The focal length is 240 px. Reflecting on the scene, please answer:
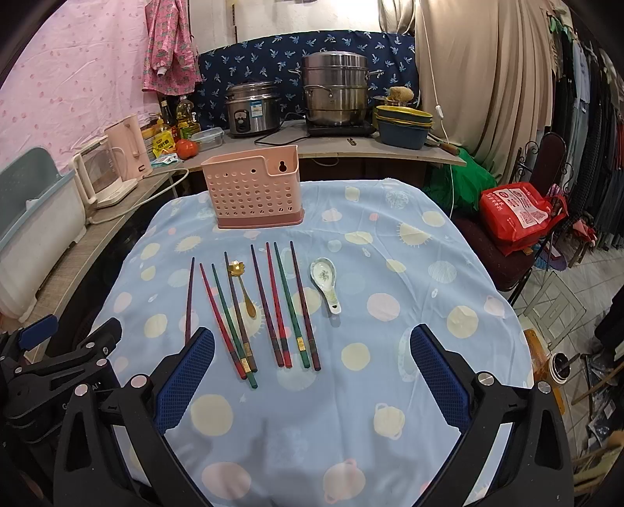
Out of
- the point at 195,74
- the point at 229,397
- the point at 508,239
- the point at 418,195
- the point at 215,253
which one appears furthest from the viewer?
the point at 195,74

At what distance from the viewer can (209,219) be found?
528mm

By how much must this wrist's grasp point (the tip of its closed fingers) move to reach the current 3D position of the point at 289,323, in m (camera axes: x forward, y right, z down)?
(0.184, -0.034, 0.044)

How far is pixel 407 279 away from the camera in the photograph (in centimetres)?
33.7

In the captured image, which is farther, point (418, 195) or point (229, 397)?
point (418, 195)

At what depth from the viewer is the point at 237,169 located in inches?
15.85

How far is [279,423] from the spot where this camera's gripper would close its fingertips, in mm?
164

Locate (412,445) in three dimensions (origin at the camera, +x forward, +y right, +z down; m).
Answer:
(0.181, 0.102, 0.188)

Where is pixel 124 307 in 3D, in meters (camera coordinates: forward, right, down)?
(0.332, -0.340, 0.082)

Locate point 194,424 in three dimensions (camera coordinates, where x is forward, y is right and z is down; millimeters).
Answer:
(206, -137, 185)

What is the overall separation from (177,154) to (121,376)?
88.0 centimetres

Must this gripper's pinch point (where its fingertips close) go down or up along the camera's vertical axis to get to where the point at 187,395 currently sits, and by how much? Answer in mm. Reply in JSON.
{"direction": "down", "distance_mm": 17}

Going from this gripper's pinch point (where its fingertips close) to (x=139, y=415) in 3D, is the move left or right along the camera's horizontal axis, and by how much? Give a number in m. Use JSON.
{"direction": "left", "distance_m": 0.053}

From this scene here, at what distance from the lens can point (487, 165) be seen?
1.055 meters

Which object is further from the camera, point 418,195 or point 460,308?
point 418,195

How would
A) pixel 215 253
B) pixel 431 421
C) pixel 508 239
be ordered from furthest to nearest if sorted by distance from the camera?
pixel 508 239 → pixel 215 253 → pixel 431 421

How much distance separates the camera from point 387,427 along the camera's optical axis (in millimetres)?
201

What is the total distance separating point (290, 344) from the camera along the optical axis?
289 millimetres

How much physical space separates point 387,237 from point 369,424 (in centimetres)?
31.8

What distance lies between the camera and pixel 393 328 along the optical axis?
0.953ft

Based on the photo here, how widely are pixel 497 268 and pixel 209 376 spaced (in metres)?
0.989

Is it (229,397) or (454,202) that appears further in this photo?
(454,202)

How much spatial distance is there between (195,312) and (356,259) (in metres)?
0.267

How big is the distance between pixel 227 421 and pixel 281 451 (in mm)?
69

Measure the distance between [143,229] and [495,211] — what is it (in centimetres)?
137.5

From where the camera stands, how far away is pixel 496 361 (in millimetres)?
225

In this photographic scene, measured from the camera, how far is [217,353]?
0.281m
